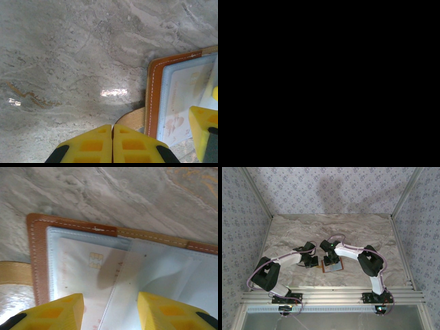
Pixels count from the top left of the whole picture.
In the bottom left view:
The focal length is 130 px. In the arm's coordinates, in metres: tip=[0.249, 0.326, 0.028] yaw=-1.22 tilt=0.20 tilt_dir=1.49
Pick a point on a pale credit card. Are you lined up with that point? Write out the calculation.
Pale credit card: at (82, 268)
Going straight down, the gripper lands at: (113, 288)
Error right in the picture ≈ -0.024 m
Error up in the picture ≈ 0.016 m
Picture right, in the arm's axes = (cos(yaw), sin(yaw)) = (cos(-1.22), sin(-1.22)) = (0.344, -0.939)
Picture up, in the arm's axes = (-sin(yaw), cos(yaw)) = (0.939, 0.344)
Move = error right × picture right + error up × picture up = -0.024 × (0.344, -0.939) + 0.016 × (0.939, 0.344) = (0.007, 0.028) m
Goal = tip + move = (0.249, 0.326) + (0.007, 0.028) = (0.256, 0.354) m
Length of the move = √(0.007² + 0.028²) = 0.029 m
Lined up (within 0.02 m)? 0.029 ≥ 0.02, so no
